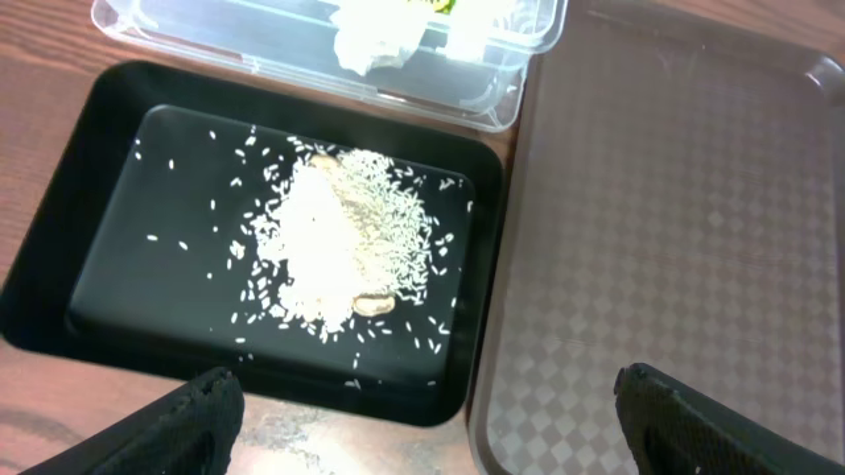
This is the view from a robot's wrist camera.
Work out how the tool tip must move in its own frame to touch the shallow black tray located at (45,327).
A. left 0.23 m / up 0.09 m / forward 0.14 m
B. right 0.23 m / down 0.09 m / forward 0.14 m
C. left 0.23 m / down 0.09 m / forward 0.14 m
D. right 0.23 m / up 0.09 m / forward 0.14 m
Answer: C.
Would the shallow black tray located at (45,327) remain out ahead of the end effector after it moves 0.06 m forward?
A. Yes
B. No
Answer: A.
